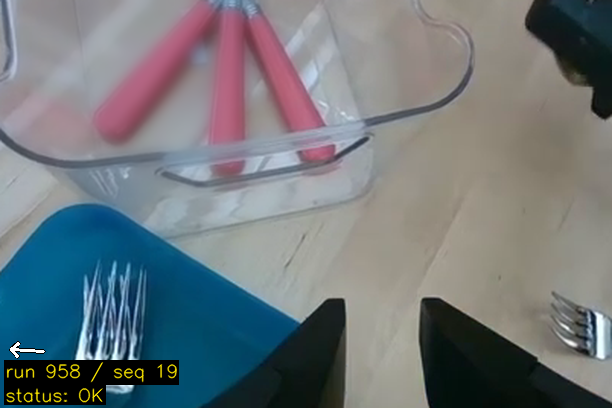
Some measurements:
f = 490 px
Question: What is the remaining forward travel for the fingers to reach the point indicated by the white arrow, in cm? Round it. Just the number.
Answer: 7

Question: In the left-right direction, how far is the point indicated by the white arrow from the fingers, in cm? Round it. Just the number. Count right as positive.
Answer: -14

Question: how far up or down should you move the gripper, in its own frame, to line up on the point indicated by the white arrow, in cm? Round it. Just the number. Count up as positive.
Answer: -6

